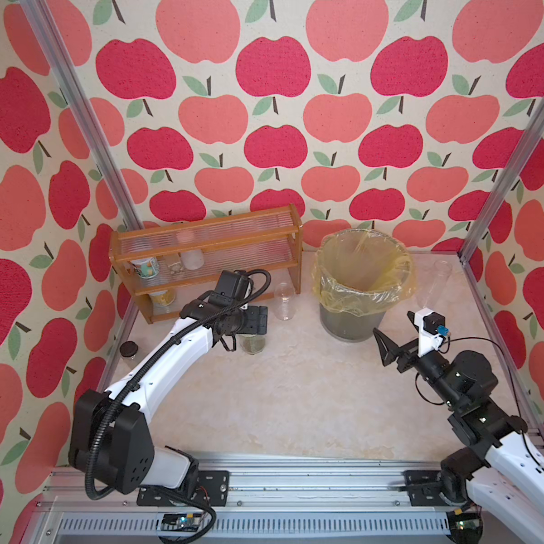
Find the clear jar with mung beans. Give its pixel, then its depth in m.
(284, 292), 0.993 m
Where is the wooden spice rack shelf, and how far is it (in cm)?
(151, 264), 93.0 cm
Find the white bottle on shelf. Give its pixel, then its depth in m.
(192, 259), 0.971 m
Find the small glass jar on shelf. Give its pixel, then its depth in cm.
(177, 270), 96.4 cm
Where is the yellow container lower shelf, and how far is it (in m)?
(164, 297), 1.023 m
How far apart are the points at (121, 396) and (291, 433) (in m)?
0.510
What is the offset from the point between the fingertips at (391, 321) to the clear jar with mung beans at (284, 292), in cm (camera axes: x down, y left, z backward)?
-5.8, 23.9, -25.8
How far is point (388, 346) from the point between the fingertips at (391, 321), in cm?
9.2
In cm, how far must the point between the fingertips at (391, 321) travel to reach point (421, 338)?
10.9
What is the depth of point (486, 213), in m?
1.101
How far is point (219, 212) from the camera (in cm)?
113.8
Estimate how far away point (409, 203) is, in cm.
111.8
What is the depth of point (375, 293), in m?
0.775
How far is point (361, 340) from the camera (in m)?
0.999
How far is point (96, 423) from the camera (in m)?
0.458
